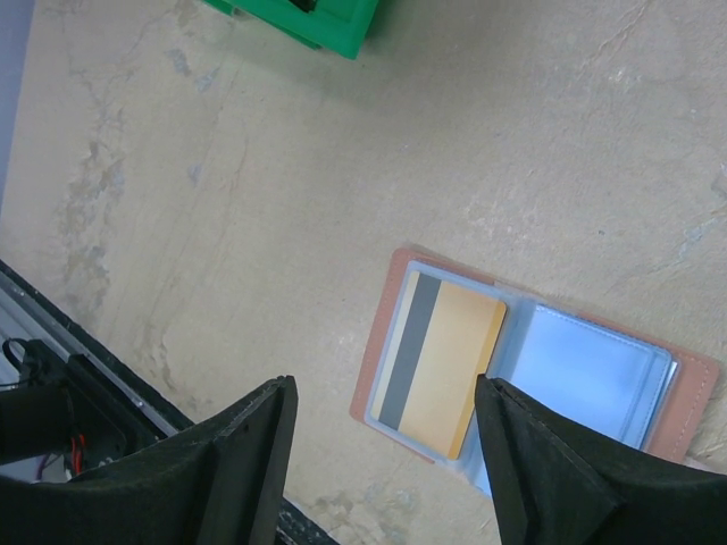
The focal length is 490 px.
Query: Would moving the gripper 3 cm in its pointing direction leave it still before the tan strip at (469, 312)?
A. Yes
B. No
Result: A.
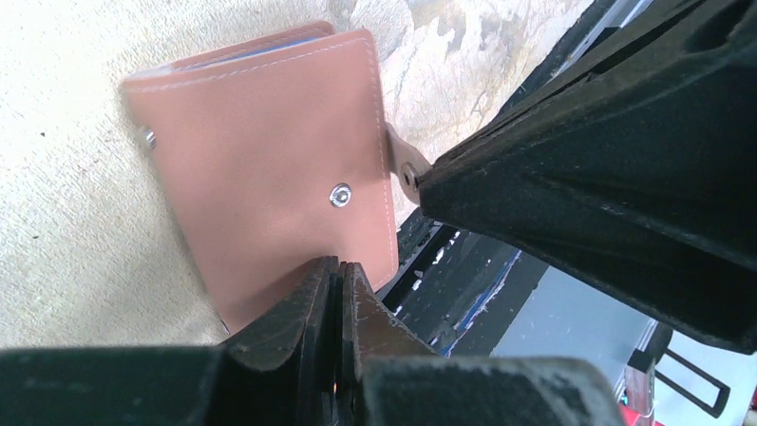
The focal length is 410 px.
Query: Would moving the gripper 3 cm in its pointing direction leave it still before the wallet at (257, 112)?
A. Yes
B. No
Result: B.
